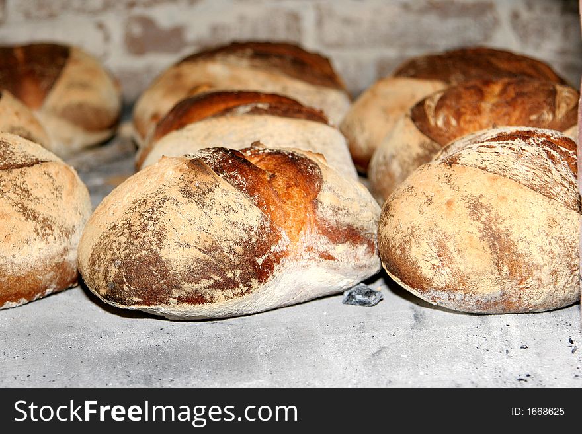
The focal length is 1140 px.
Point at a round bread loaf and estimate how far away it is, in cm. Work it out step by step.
Pixel: (229, 234)
Edges: (81, 250), (377, 218)
Size in pixels = √((377 − 81)² + (250 − 218)²) = 298 px
True size ≈ 24.4 cm
Distance from the camera = focal length × true size ÷ size in pixels = 1140 × 24.4 ÷ 298 = 93.3 cm
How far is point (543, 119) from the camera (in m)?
1.086
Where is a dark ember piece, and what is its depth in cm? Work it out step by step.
Pixel: (362, 296)
Edges: (343, 296), (383, 296)
Size in pixels = 383 − 343 = 40 px
True size ≈ 3.5 cm
Distance from the camera = focal length × true size ÷ size in pixels = 1140 × 3.5 ÷ 40 = 99.8 cm
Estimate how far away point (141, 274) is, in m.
0.907
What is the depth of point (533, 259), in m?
0.910
